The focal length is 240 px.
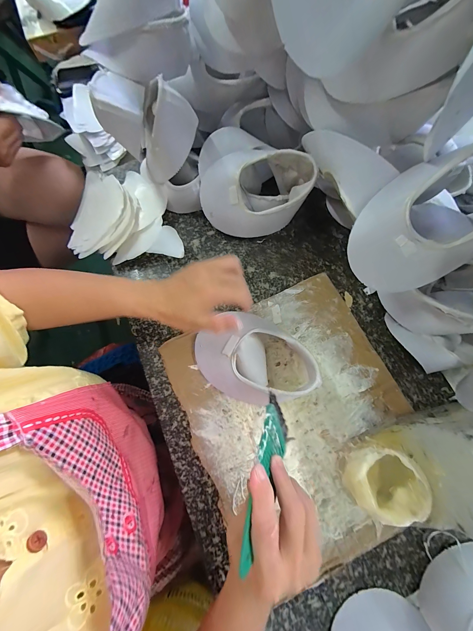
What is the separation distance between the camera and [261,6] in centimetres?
23.3

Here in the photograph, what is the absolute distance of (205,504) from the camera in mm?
306

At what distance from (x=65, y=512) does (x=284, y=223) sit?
40.7 cm

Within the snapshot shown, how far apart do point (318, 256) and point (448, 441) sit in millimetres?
278

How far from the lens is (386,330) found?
35.6 centimetres

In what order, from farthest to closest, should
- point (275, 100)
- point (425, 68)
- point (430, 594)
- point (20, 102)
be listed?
point (20, 102) → point (275, 100) → point (430, 594) → point (425, 68)

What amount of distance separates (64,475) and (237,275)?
23.1cm

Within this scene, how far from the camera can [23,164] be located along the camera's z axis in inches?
19.28

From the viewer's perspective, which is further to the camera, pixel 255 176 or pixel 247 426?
pixel 255 176

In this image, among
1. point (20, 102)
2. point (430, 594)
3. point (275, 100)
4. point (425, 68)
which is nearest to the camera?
point (425, 68)

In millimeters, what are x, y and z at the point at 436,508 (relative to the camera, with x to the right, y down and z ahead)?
(208, 201, 253)

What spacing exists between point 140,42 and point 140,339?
373mm

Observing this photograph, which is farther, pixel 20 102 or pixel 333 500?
pixel 20 102

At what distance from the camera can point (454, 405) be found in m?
0.312

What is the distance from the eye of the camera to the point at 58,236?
1.963 feet

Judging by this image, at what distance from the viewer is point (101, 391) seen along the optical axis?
27.8 centimetres

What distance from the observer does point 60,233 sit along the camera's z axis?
595 mm

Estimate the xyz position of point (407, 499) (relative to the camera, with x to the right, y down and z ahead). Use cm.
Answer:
(18.4, 19.9, 26.3)

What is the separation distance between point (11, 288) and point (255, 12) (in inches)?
14.88

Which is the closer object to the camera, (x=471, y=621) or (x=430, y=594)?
(x=471, y=621)

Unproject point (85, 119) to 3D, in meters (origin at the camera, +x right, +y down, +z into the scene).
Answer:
(-0.288, -0.375, 0.466)

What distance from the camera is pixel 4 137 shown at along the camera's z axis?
0.403m

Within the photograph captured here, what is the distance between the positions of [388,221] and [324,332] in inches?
6.42
